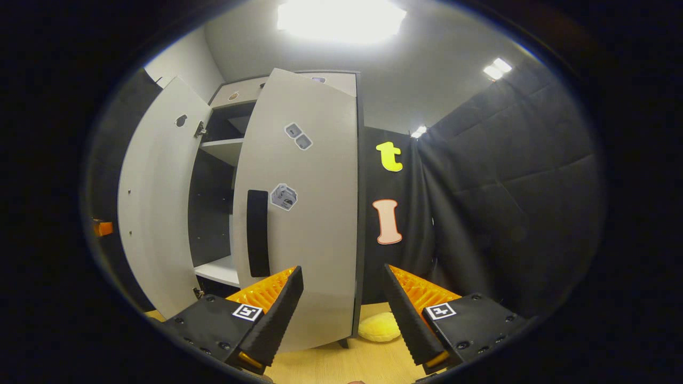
[INFO] distance camera to the point at (209,168): 51.0 cm
[INFO] distance to the point at (426,235) minus distance to the point at (296,244): 64.1 cm
[INFO] Euclidean the point at (296,244)–the point at (288,191): 13.6 cm
[INFO] farther one between the point at (228,100) and the point at (468,257): the point at (468,257)
